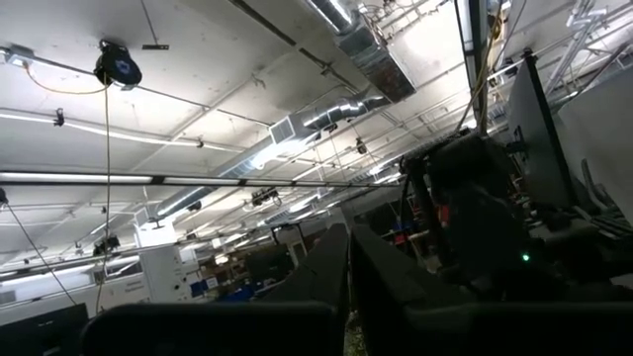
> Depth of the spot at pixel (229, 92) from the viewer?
Approx. 3200 millimetres.
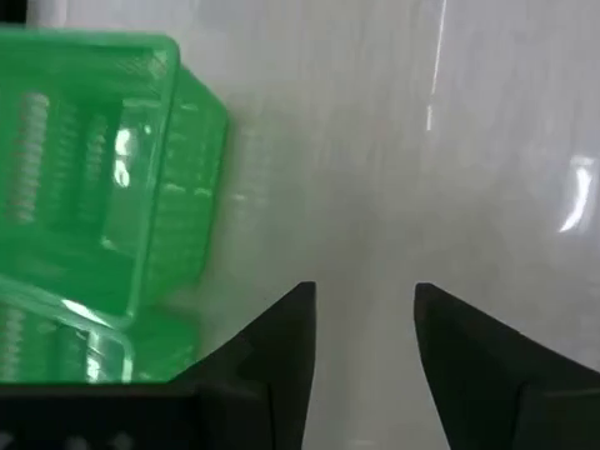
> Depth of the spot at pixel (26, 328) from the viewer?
Approx. 268 millimetres.
